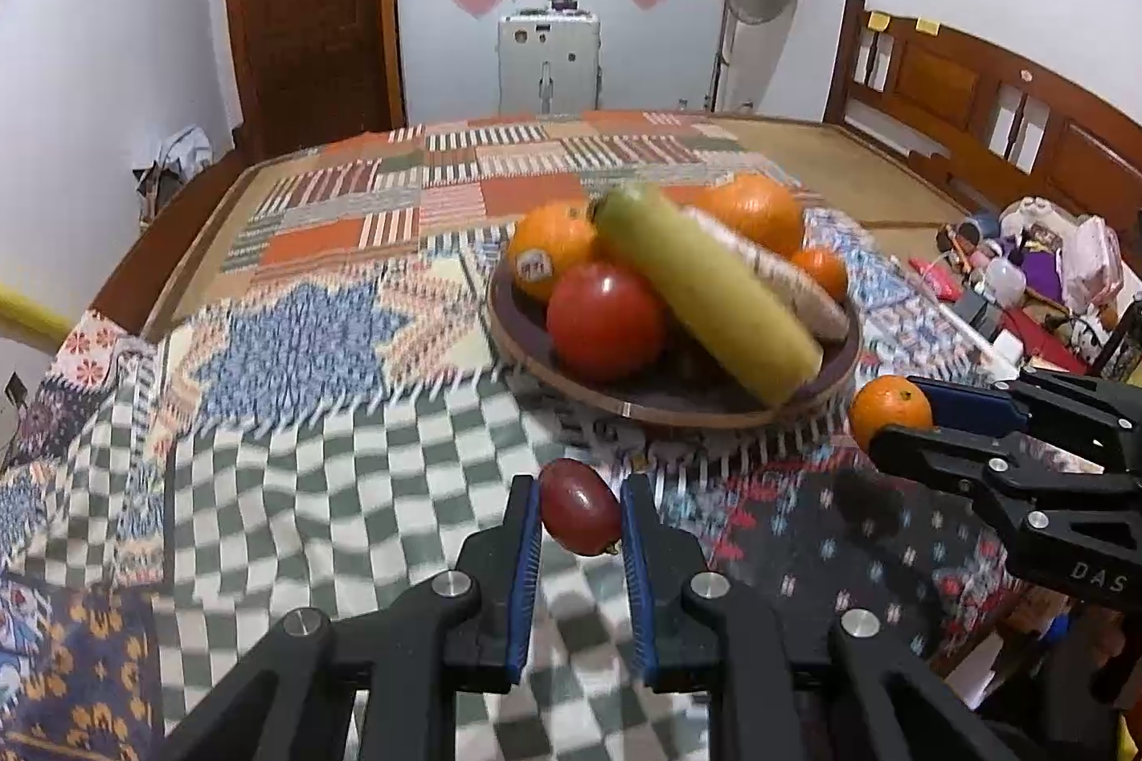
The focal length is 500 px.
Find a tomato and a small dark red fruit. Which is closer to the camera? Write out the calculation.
Tomato: at (606, 322), depth ≈ 19.0 cm
Small dark red fruit: at (579, 506), depth ≈ 11.9 cm
Depths: 11.9 < 19.0
Closer to the camera: small dark red fruit
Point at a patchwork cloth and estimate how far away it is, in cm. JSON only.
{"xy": [277, 410], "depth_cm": 21.4}
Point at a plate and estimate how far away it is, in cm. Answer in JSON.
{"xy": [518, 349], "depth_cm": 20.9}
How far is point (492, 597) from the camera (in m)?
0.079
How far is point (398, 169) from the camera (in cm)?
93.0
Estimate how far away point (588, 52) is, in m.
1.502
